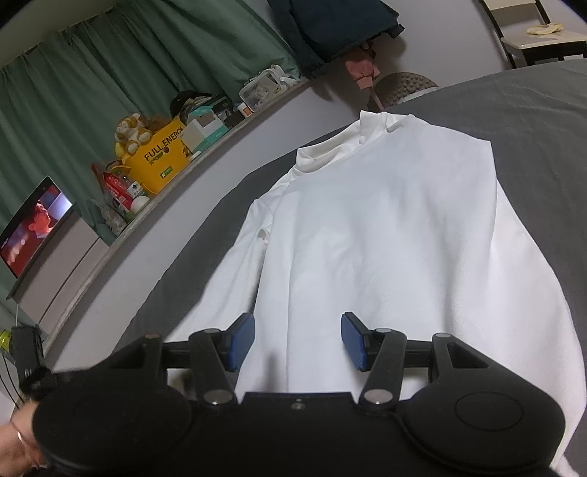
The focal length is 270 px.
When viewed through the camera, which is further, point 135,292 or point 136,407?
point 135,292

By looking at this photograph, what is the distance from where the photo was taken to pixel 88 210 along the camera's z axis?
971 millimetres

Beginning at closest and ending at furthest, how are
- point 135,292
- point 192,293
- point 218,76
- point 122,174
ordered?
point 192,293
point 135,292
point 122,174
point 218,76

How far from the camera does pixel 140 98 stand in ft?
4.139

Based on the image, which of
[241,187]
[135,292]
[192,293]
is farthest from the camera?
[241,187]

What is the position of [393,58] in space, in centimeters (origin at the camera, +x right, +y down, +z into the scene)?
(59.7, -120.8, 128.0)

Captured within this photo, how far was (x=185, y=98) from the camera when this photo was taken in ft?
4.337

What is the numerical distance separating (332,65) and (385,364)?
169.8 centimetres

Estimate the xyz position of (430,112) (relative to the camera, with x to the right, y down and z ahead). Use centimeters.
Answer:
(23.3, -24.8, 38.6)

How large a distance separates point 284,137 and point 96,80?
123.4 centimetres

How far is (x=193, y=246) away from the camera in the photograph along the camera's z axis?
0.658 meters

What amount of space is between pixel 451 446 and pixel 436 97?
564mm

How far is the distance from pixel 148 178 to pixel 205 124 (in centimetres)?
35.6

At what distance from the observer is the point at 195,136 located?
109.5cm

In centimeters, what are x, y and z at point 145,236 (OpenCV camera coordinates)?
(-39.3, -5.1, 63.9)

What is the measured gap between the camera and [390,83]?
136.5 cm

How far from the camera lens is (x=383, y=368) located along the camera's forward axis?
7.1 centimetres

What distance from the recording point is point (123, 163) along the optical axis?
1.109 m

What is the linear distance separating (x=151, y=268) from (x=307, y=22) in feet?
4.122

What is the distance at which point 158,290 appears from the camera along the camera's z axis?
23.45 inches

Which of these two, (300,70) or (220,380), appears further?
(300,70)

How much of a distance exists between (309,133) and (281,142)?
0.760 ft
